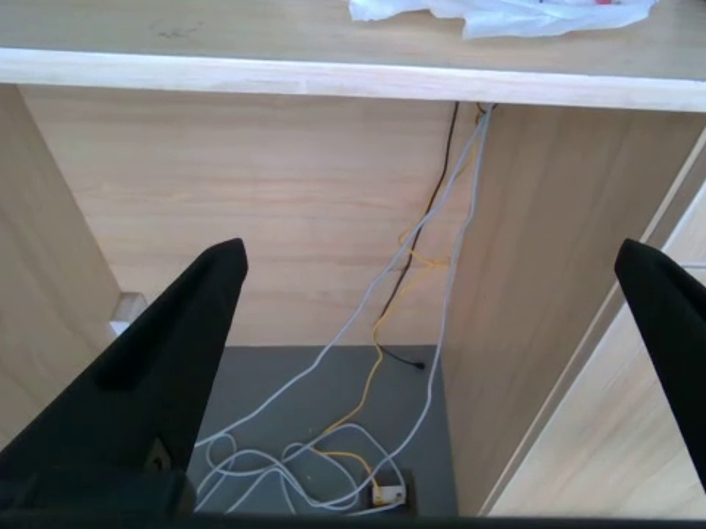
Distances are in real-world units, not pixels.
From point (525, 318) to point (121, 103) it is 27.6 in.
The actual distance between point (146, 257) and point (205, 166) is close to 11.1 in.
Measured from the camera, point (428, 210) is 36.2 in away.
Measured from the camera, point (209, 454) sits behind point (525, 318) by 17.8 in.
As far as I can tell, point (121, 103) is 31.8 in from the camera.
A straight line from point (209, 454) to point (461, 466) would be 21.3 in long.
